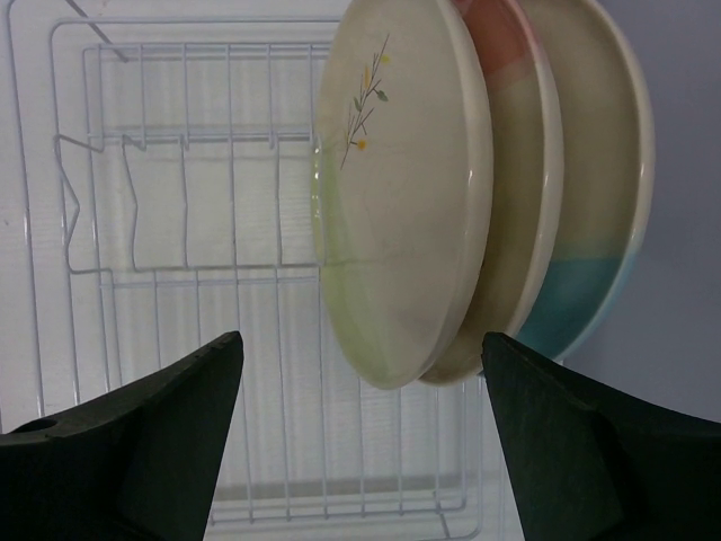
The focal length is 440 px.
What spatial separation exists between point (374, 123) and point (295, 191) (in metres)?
0.13

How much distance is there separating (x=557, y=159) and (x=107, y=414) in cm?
15.0

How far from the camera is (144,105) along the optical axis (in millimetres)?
335

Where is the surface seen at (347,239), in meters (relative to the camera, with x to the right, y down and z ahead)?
(-0.012, -0.021, 0.277)

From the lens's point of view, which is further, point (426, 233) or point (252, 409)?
point (252, 409)

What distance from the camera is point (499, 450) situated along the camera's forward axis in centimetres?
37.3

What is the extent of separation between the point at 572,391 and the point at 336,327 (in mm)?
214

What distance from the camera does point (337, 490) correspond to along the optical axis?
1.208 feet

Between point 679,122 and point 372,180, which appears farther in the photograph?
point 679,122

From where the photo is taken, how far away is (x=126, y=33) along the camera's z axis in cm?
33.1

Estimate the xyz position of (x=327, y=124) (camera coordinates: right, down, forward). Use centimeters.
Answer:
(-2.6, -10.0, 29.7)

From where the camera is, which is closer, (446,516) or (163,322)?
(163,322)

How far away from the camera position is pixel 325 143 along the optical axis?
0.31 metres

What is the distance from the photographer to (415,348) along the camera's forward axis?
0.20 meters

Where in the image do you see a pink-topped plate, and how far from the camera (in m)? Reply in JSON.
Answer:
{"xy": [519, 136], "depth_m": 0.166}

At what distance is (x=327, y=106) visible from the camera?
0.29 metres

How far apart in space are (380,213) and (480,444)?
24.2 centimetres

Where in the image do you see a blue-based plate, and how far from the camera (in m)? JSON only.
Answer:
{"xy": [598, 169], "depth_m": 0.174}

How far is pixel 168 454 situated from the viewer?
93 mm
